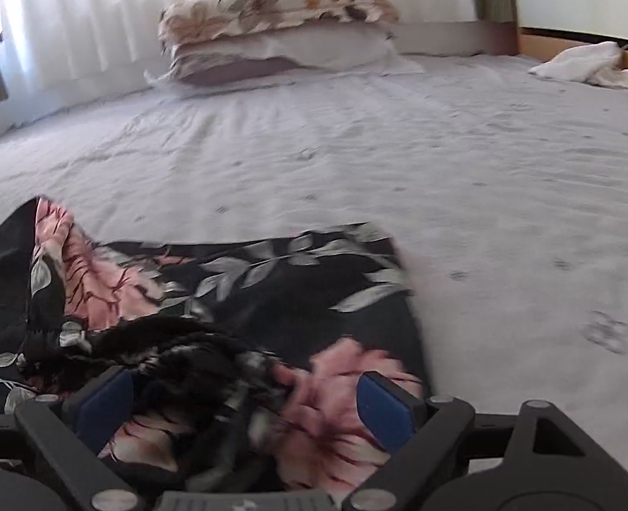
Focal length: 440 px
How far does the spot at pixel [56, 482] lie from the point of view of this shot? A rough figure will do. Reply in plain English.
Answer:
The image puts the spot at pixel [56, 482] at a depth of 0.06 m.
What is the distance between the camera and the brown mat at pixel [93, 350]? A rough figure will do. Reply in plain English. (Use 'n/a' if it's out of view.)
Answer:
n/a
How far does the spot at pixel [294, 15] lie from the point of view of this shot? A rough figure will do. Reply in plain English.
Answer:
The distance from the camera to the spot at pixel [294, 15] comes out to 1.14 m.
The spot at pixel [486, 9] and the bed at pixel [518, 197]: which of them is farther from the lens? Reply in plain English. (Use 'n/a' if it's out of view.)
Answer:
Of the two, the spot at pixel [486, 9] and the bed at pixel [518, 197], the farther is the spot at pixel [486, 9].
